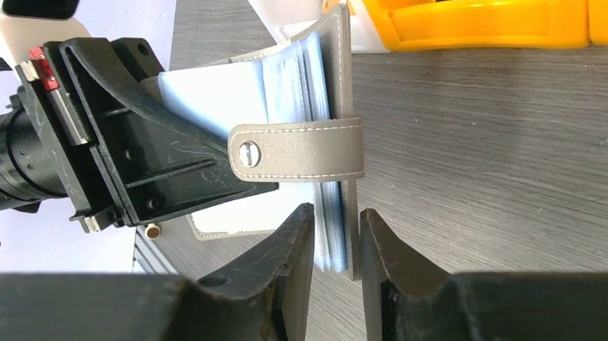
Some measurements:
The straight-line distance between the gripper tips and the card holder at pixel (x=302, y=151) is 3.5 centimeters.
